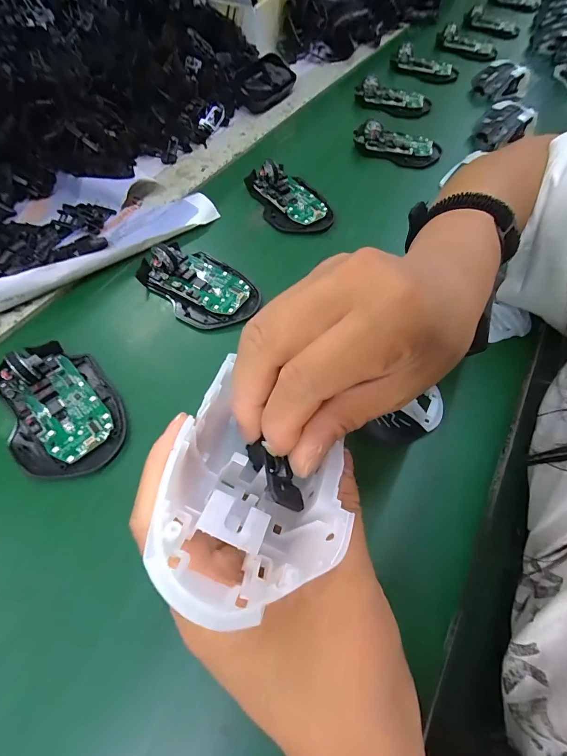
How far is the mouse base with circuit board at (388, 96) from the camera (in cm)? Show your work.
Edges: (356, 86), (428, 113)
Physical size ≈ 11.7 cm
Size in pixels = √((428 − 356)² + (113 − 86)²) = 77 px
Focal length ≈ 350 px
Depth = focal length × physical size ÷ size in pixels = 350 × 11.7 ÷ 77 = 53.2 cm
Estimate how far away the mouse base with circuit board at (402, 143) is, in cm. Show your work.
Edges: (353, 131), (438, 161)
Physical size ≈ 12.0 cm
Size in pixels = √((438 − 353)² + (161 − 131)²) = 90 px
Depth = focal length × physical size ÷ size in pixels = 350 × 12.0 ÷ 90 = 46.7 cm
